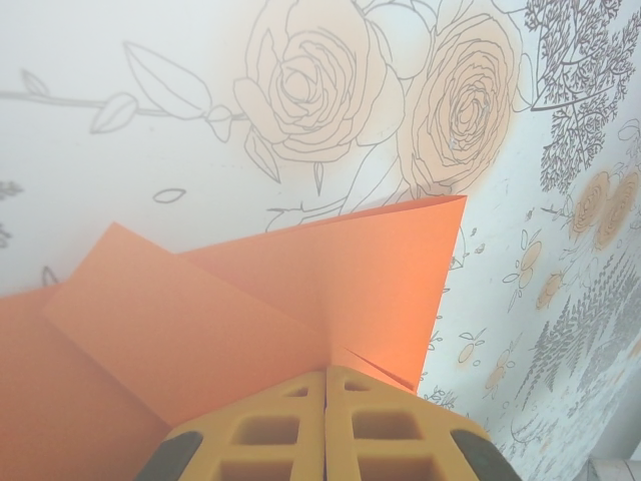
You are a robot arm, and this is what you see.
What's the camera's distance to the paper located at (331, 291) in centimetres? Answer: 8.0 centimetres
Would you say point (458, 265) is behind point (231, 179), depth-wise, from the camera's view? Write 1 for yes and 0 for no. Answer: 1
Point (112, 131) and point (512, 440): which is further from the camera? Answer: point (512, 440)
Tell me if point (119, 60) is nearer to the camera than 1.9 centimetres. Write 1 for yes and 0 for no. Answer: 0
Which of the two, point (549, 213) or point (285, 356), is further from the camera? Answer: point (549, 213)
